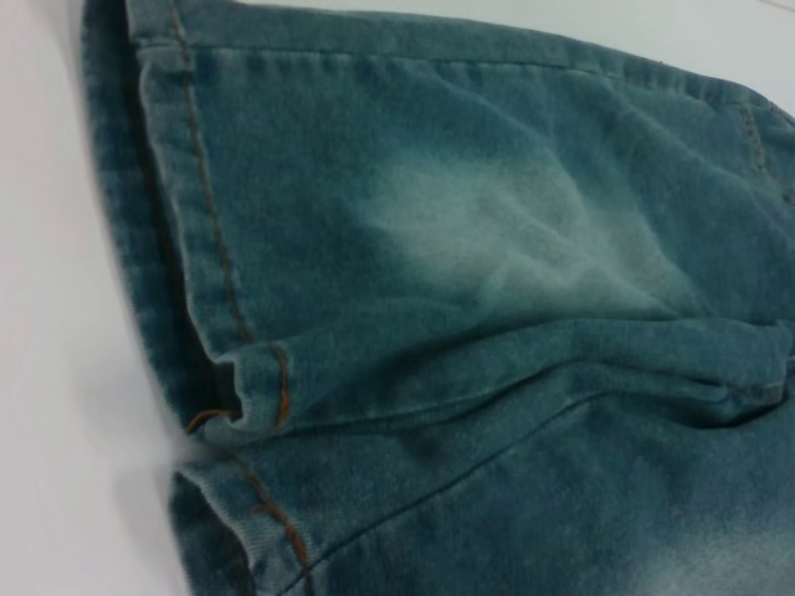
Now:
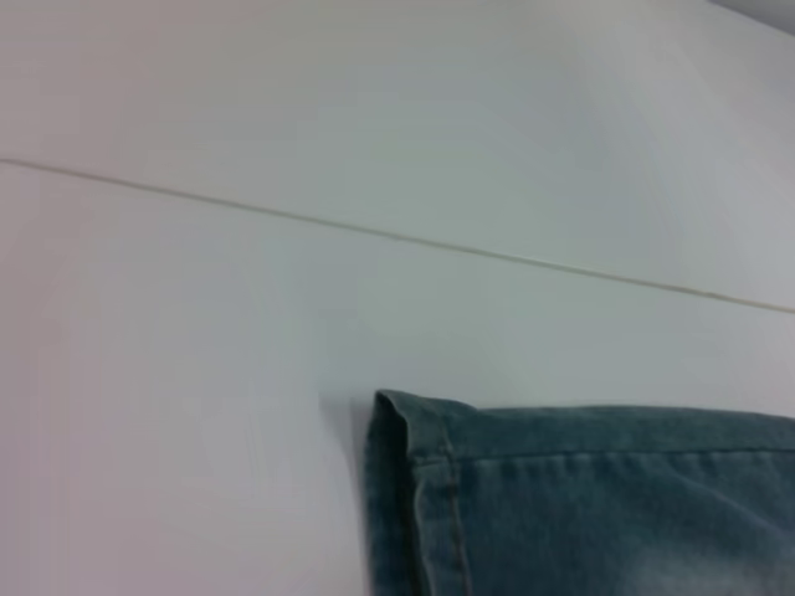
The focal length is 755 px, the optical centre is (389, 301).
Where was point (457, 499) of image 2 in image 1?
[193, 87]
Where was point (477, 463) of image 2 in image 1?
[216, 52]
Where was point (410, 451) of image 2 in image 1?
[133, 32]
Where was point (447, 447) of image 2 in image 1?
[179, 31]
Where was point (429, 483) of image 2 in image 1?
[156, 66]
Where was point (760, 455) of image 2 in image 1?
[529, 68]
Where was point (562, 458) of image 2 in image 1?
[318, 56]
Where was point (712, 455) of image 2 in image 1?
[480, 65]
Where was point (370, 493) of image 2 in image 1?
[89, 81]
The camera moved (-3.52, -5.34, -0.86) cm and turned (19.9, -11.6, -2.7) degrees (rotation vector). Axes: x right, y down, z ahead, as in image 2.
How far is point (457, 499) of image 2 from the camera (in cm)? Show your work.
Same point in image 1: (193, 87)
Lens distortion: small
Without the rotation = (193, 87) rotated by (-19.9, 11.6, 2.7) degrees = (359, 353)
Disparity in y = 353 - 499 = -146 px
Pixels from centre = 353 - 301 = 52 px
Depth = (focal length * move down - pixels from centre * move ahead) / disparity = (755 * (-5.34) - 52 * (-0.86)) / (-146) = (-4031.7 - (-44.72)) / (-146) = -3986.98 / (-146) = 27.3 cm
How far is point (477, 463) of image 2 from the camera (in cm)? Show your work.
Same point in image 1: (216, 52)
Lens distortion: small
Without the rotation = (216, 52) rotated by (-19.9, 11.6, 2.7) degrees = (383, 322)
Disparity in y = 322 - 463 = -141 px
Pixels from centre = 322 - 301 = 21 px
Depth = (focal length * move down - pixels from centre * move ahead) / disparity = (755 * (-5.34) - 21 * (-0.86)) / (-141) = (-4031.7 - (-18.06)) / (-141) = -4013.64 / (-141) = 28.5 cm
